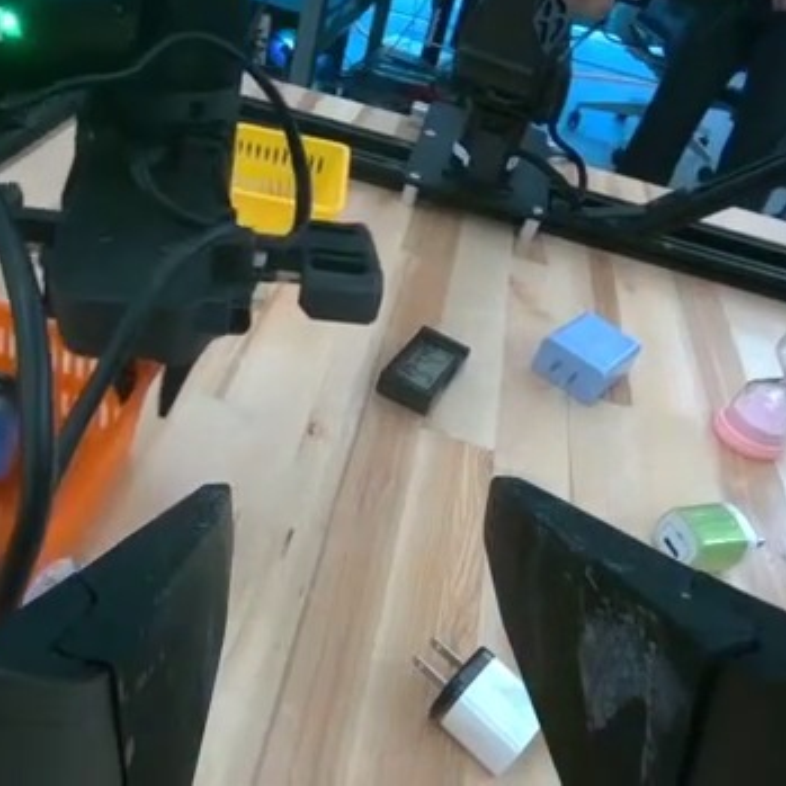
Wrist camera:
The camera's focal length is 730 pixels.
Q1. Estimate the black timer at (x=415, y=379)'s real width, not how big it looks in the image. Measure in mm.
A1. approximately 35mm

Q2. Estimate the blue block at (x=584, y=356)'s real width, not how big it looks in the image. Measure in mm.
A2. approximately 49mm

